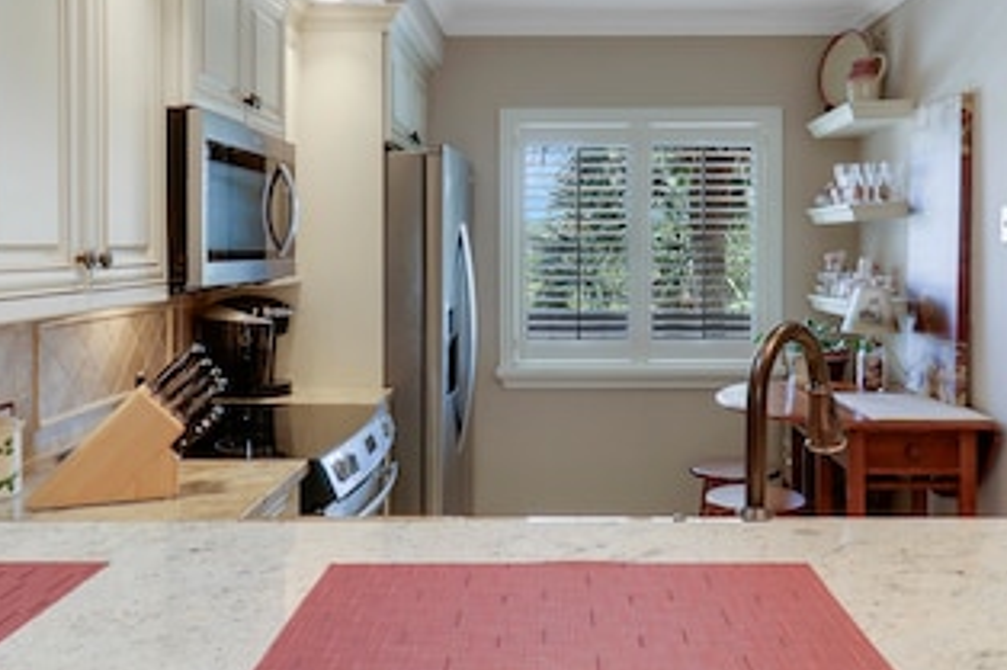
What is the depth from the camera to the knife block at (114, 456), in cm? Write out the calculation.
Edge pixels: (30, 511), (152, 391)
True size across the view ≈ 34.7 cm
Size in pixels = √((152 − 30)² + (511 − 391)²) = 171 px
Focal length ≈ 980 px
Distance from the camera = focal length × true size / size in pixels = 980 × 34.7 / 171 = 198.9 cm
